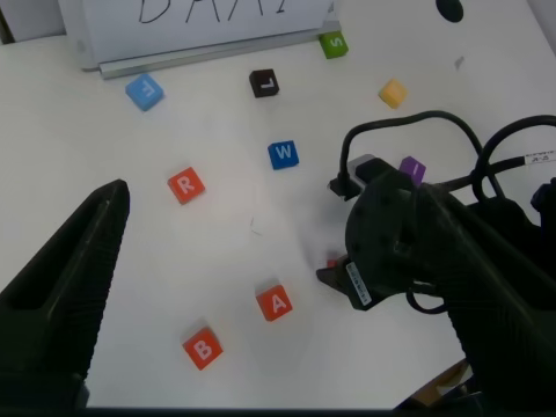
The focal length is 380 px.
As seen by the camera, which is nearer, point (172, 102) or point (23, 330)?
point (23, 330)

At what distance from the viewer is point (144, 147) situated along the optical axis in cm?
40.2

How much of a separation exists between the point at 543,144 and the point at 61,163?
29.11 inches

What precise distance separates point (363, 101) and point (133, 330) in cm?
41.8

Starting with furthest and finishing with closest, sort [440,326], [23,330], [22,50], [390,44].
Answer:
[390,44], [440,326], [22,50], [23,330]

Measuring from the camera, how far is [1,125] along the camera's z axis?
13.73 inches

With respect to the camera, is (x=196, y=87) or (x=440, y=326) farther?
(x=440, y=326)

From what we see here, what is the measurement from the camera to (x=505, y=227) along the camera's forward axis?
9.87 inches

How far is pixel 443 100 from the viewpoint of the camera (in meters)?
0.602

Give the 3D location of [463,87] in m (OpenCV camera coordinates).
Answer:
(0.294, -0.193, 0.628)

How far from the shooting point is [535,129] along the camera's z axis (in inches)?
26.63

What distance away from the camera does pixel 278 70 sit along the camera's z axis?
494 mm

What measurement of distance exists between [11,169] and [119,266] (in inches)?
5.73

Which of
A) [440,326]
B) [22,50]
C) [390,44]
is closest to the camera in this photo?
[22,50]

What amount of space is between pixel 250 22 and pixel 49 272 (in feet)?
1.435

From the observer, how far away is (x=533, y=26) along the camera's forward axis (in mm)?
739

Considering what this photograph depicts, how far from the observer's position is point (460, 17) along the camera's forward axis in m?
0.661

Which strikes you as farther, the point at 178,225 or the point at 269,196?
the point at 269,196

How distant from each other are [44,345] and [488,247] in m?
0.099

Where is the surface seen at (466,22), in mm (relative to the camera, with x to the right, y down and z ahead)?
(316, -315, 665)

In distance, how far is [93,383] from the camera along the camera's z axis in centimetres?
33.5

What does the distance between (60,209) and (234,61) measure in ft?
0.898

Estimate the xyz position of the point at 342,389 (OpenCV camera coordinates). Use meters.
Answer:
(0.072, 0.206, 0.435)
